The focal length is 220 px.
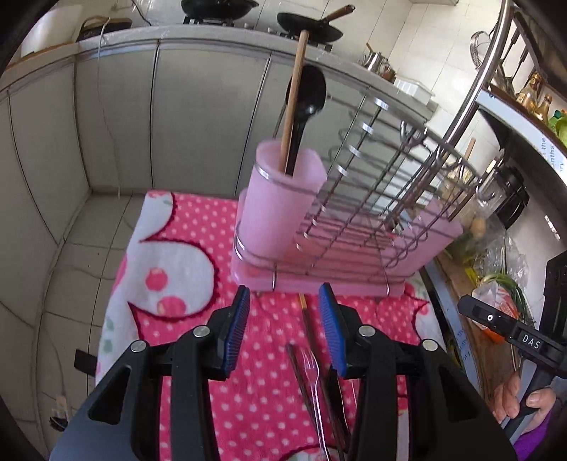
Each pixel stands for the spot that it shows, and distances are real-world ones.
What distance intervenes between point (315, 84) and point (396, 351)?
19.2 cm

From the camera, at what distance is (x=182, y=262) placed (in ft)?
0.853

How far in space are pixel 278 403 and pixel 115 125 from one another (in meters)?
0.976

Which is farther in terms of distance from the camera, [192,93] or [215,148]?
[215,148]

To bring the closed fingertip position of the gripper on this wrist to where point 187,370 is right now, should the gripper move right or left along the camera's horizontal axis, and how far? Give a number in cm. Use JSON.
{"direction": "left", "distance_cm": 3.0}

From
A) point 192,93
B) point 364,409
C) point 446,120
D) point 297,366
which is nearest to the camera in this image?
point 364,409

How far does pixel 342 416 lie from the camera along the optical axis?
18.0cm

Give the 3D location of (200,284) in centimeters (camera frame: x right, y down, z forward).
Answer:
(-10.3, 6.2, 25.0)

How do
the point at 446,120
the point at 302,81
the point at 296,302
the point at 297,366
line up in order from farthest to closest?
the point at 446,120, the point at 296,302, the point at 297,366, the point at 302,81

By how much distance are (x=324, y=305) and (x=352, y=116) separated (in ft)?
2.869

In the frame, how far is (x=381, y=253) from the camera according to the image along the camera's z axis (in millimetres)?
326

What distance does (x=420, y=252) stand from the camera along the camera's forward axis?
0.817 ft

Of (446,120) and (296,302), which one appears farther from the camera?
(446,120)

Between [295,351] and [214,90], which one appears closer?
[295,351]

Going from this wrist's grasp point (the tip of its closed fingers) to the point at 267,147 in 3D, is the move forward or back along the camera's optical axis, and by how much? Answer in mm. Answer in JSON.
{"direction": "forward", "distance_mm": 42}

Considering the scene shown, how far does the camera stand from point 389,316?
0.303m

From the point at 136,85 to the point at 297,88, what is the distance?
752 mm

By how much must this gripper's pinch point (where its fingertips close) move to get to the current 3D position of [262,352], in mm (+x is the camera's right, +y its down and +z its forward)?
(-25, 98, 87)

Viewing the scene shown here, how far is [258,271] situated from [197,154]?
0.729 meters

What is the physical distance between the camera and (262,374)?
0.201 meters

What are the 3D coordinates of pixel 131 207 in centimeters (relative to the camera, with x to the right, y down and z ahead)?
(-71.9, -12.1, 83.6)

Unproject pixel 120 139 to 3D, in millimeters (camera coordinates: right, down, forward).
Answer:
(-660, -381, 633)

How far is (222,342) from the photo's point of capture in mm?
70

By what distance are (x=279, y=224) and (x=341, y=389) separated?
0.684 ft

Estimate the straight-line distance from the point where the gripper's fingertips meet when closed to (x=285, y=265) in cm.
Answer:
13.1

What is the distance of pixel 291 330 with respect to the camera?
246mm

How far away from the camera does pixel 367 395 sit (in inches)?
1.78
